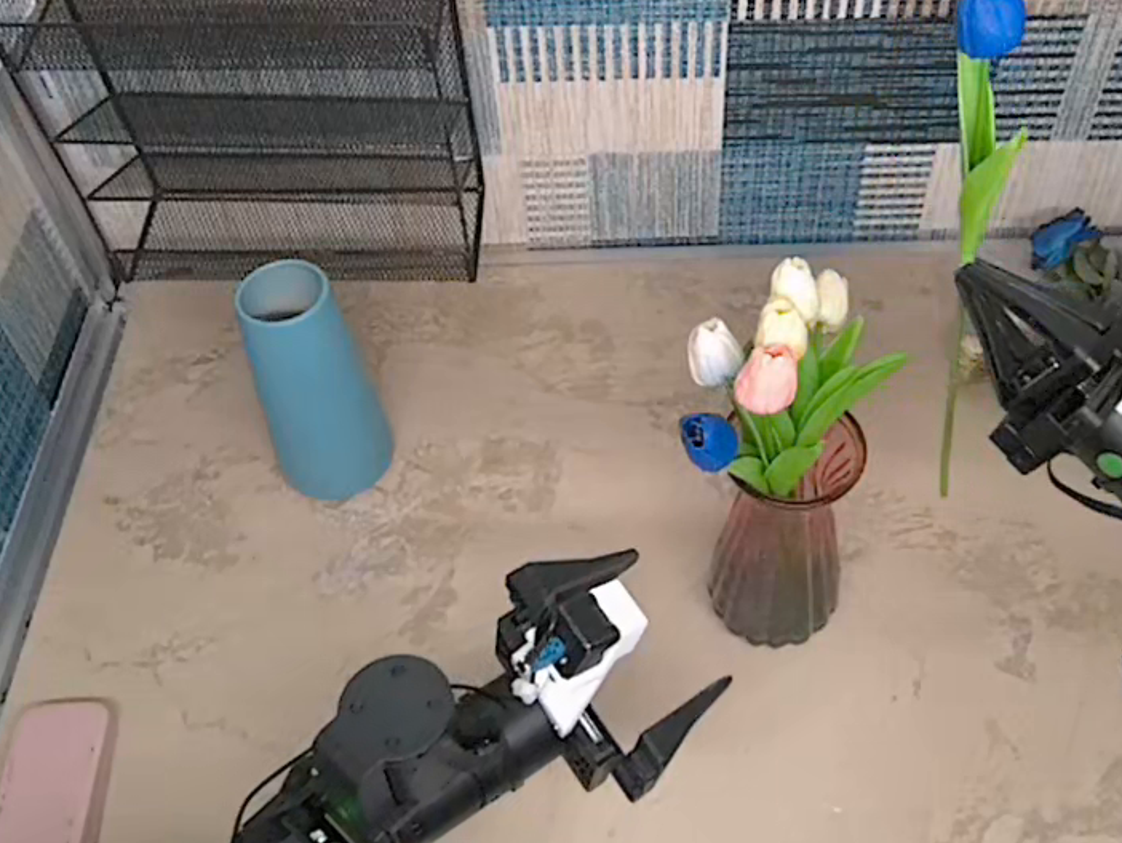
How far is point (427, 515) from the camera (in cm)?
104.3
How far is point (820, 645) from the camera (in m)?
0.968
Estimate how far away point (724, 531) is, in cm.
94.6
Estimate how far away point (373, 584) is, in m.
1.000
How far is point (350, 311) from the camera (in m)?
1.196
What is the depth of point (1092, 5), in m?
1.087
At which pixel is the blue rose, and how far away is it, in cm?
(1060, 234), 119.5 cm
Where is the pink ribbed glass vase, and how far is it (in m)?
(777, 563), 0.967 m
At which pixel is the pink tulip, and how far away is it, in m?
(766, 379), 0.733 m
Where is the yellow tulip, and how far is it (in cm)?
(780, 323), 74.7 cm
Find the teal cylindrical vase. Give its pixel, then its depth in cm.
(325, 418), 97.4 cm
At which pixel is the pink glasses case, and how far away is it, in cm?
(53, 765), 87.4 cm
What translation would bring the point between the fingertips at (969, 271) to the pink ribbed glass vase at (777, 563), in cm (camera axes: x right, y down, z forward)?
-7.2, 20.9, 29.8
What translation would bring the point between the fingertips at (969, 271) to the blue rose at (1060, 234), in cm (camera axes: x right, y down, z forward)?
23.3, -8.0, 52.6
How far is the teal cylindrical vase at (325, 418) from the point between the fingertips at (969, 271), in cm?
53.9
